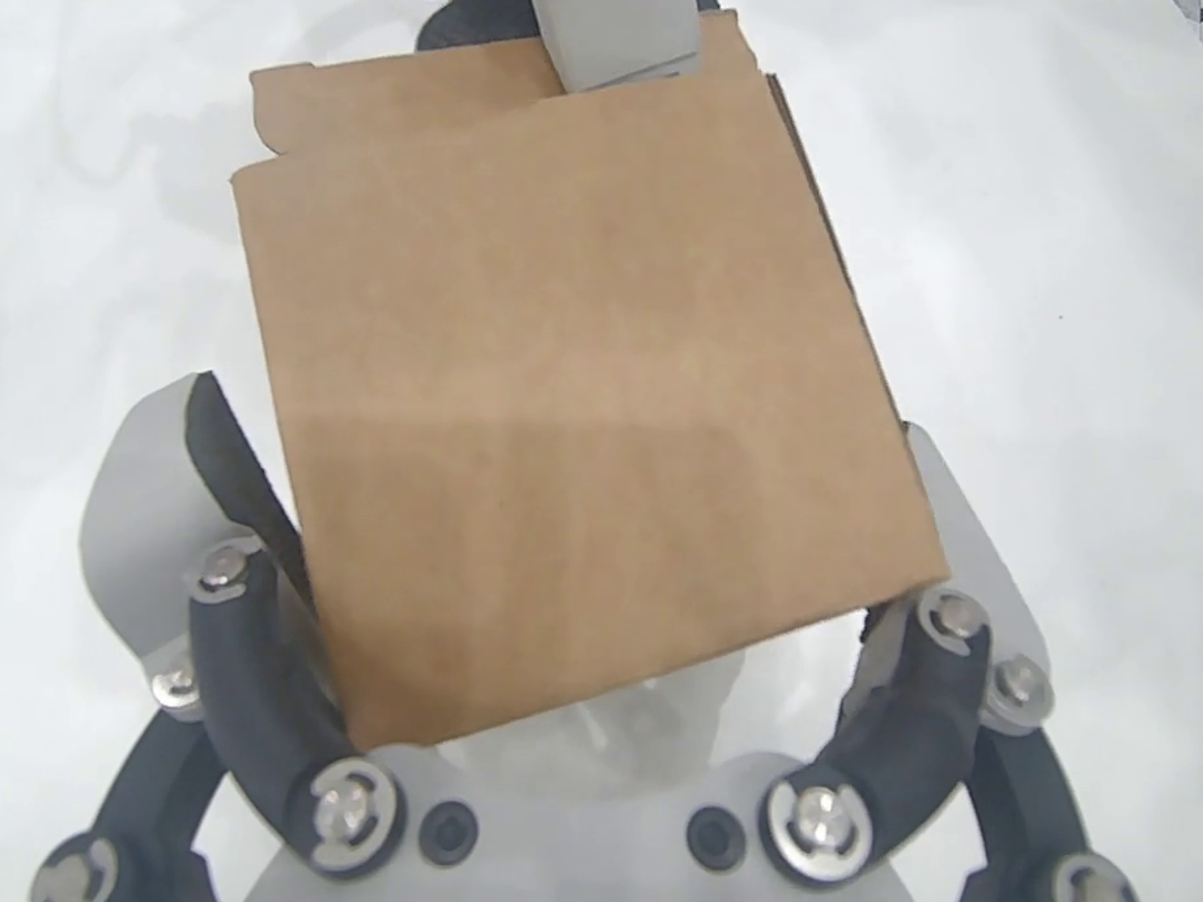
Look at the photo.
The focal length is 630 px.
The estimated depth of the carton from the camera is 8 centimetres.
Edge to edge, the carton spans 8 centimetres.
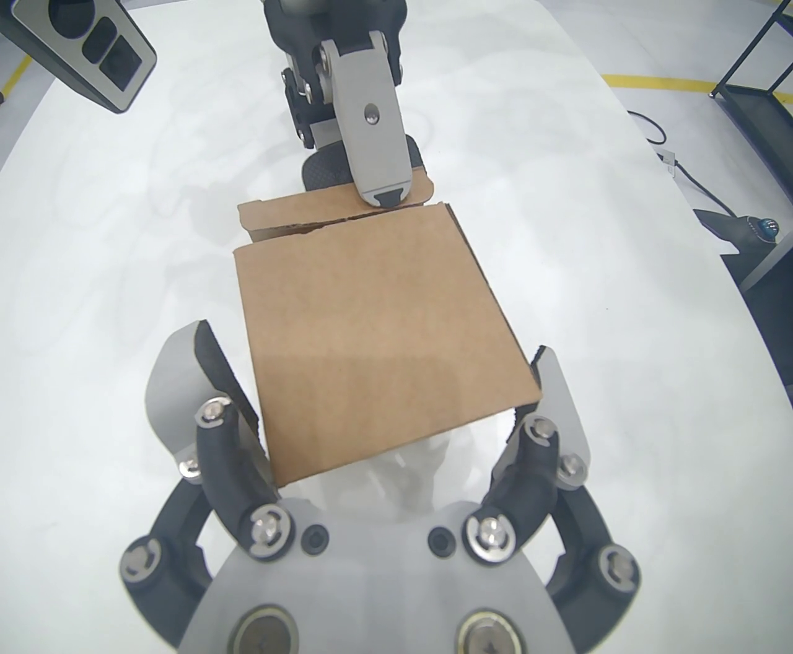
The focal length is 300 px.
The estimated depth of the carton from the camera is 10 centimetres.
